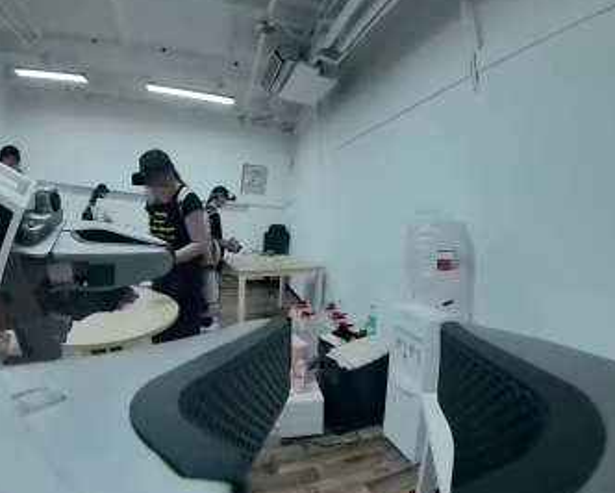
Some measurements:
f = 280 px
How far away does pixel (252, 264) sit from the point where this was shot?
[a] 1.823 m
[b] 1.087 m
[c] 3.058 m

[c] 3.058 m

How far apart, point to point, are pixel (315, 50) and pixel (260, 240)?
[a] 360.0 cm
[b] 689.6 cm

[a] 360.0 cm

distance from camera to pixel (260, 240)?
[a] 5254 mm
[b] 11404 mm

[a] 5254 mm

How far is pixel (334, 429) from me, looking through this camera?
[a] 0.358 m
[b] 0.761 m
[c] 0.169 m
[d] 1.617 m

[d] 1.617 m

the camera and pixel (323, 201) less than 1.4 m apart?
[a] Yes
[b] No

[b] No

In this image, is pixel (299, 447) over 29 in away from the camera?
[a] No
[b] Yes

[b] Yes

